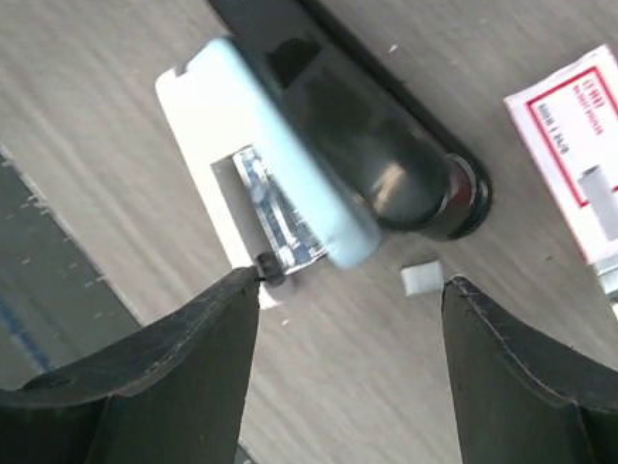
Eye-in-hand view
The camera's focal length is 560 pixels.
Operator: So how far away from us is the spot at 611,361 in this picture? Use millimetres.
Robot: 200 mm
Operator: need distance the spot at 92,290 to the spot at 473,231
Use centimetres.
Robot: 18 cm
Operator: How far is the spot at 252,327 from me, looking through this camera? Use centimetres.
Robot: 15 cm
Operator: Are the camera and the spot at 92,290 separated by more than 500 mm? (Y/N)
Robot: N
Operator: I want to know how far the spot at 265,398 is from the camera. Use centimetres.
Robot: 25 cm
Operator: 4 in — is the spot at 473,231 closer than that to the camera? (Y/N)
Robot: N
